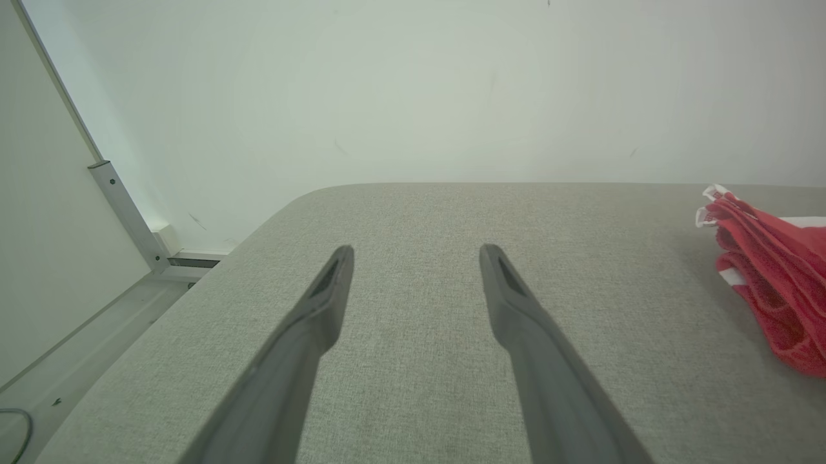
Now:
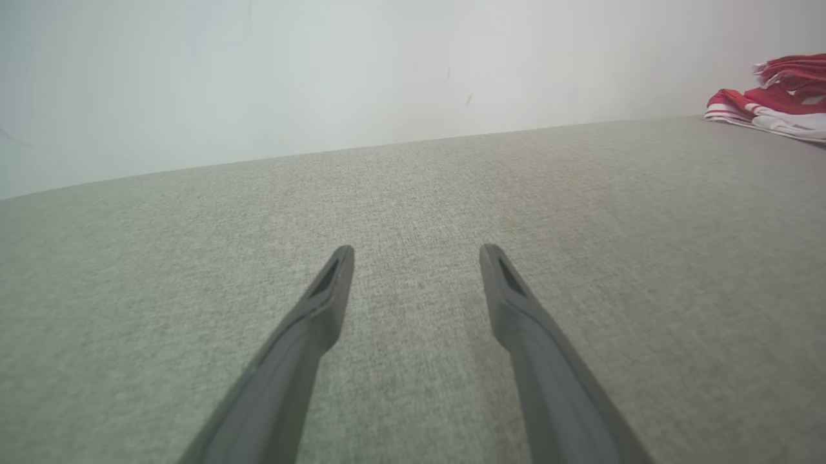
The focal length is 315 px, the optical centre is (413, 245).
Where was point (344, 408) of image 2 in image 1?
[583, 282]
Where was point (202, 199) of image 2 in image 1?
[484, 202]
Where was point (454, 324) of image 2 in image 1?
[626, 269]
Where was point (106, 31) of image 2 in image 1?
[408, 97]
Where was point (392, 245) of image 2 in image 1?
[594, 237]
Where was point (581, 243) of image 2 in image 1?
[697, 253]
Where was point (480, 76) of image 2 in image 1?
[650, 136]
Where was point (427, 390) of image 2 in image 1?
[614, 284]
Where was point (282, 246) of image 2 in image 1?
[539, 229]
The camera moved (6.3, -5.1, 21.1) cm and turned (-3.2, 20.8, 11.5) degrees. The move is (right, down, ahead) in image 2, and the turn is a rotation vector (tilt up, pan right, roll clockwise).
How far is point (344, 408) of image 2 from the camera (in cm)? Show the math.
In image 1: (583, 282)
Lens distortion: small
Corrected for the turn = (583, 282) rotated by (3.2, -20.8, -11.5) degrees = (457, 241)
Shift in y = 241 - 408 = -167 px
Pixels from centre = 241 - 245 = -4 px
Depth = (focal length * move down - pixels from centre * move ahead) / shift = (315 * (-5.1) - (-4) * 21.1) / (-167) = (-1606.5 - (-84.4)) / (-167) = -1522.1 / (-167) = 9.1 cm
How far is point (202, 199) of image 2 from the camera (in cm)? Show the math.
In image 1: (484, 202)
Lens distortion: small
Corrected for the turn = (484, 202) rotated by (3.2, -20.8, -11.5) degrees = (357, 183)
Shift in x = 357 - 202 = 155 px
Pixels from centre = 357 - 413 = -56 px
Depth = (focal length * move right - pixels from centre * move ahead) / shift = (315 * 6.3 - (-56) * 21.1) / 155 = (1984.5 - (-1181.6)) / 155 = 3166.1 / 155 = 20.4 cm
